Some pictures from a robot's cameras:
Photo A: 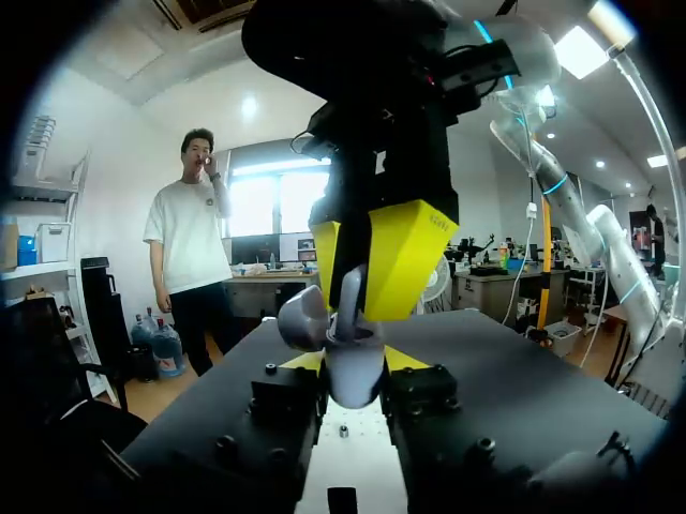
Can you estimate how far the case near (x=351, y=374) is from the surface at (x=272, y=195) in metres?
3.18m

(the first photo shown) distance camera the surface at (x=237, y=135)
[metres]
2.35m

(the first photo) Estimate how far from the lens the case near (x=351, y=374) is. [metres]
0.08m

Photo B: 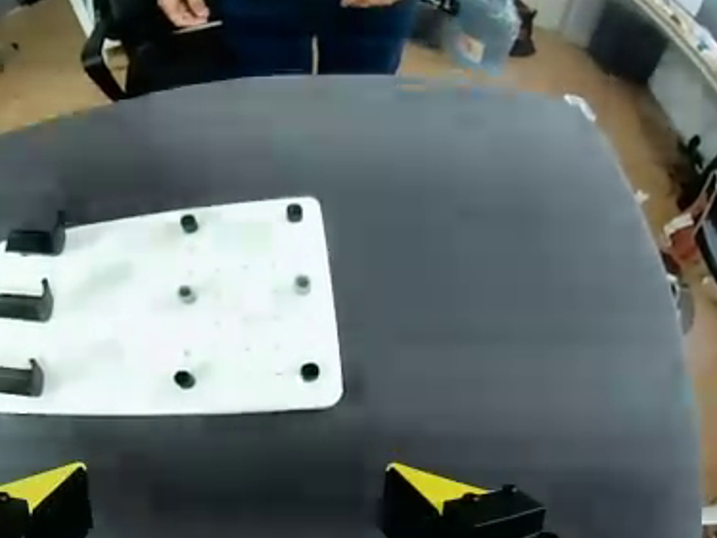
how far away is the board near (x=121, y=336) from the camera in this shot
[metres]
0.24m

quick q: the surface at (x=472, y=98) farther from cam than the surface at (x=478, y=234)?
yes

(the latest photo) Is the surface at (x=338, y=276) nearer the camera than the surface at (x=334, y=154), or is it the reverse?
the surface at (x=338, y=276)

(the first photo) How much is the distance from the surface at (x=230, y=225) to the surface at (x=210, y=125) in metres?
1.49m

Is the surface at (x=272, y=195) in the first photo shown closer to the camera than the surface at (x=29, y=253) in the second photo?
no

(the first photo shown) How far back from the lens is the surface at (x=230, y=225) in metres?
2.95m

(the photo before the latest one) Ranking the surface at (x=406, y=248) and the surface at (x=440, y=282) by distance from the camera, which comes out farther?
the surface at (x=440, y=282)

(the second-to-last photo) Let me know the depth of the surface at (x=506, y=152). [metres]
2.51m

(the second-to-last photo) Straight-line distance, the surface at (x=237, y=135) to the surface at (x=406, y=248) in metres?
3.22m

